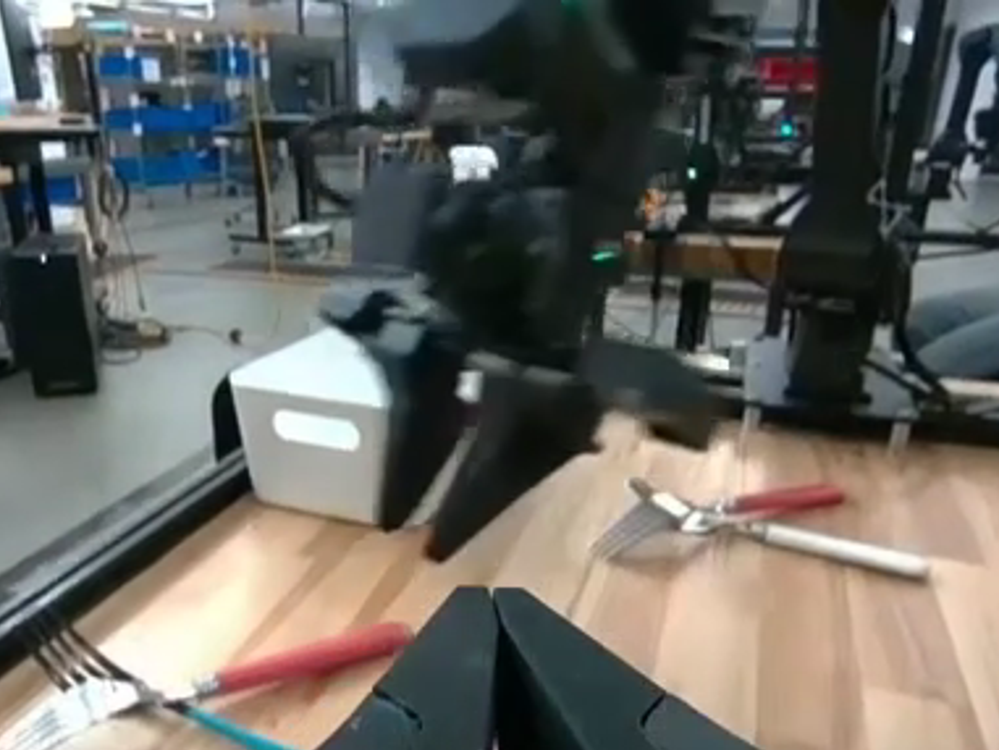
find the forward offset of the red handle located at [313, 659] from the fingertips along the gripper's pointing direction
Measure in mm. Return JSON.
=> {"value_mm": 238}
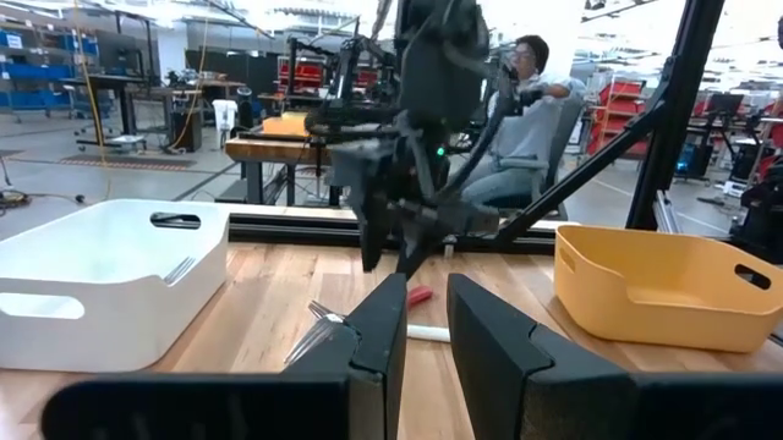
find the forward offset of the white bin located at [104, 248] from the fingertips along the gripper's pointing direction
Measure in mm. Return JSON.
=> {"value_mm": 290}
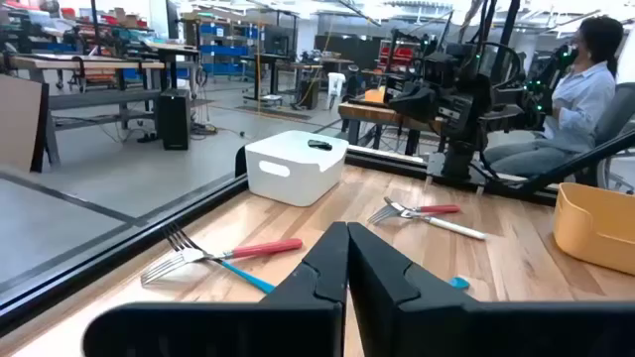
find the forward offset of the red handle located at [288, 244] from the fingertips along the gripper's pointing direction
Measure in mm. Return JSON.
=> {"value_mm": 274}
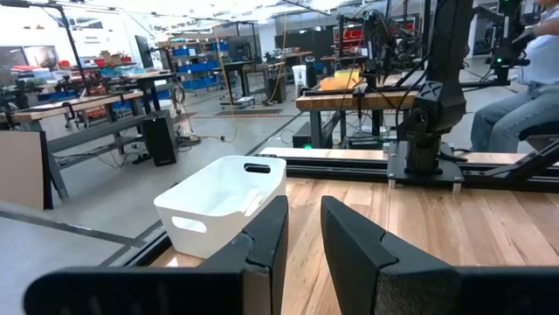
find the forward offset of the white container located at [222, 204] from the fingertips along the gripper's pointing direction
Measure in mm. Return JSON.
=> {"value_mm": 370}
